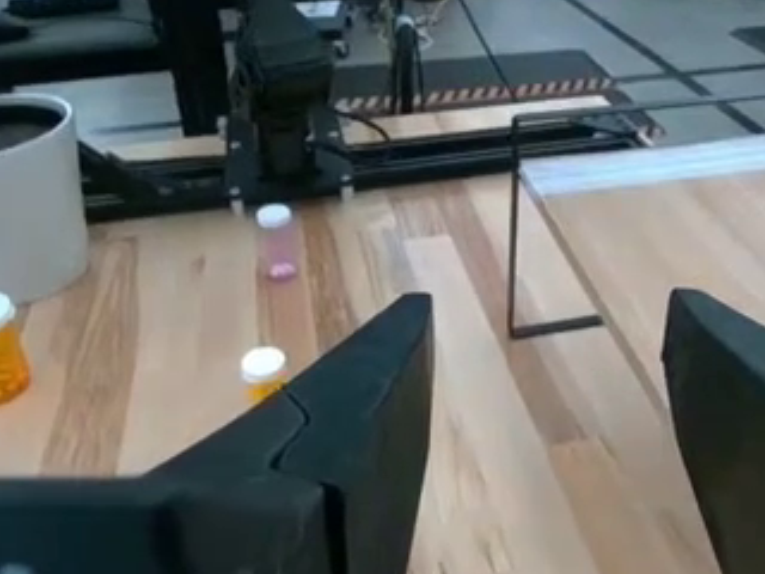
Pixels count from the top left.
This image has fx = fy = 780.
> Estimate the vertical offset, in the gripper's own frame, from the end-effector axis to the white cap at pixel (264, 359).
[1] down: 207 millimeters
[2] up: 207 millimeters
[1]
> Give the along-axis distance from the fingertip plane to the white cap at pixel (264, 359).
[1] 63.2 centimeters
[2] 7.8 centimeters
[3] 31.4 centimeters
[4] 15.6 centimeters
[3]
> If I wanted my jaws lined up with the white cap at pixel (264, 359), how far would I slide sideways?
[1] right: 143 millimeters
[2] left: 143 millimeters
[2]
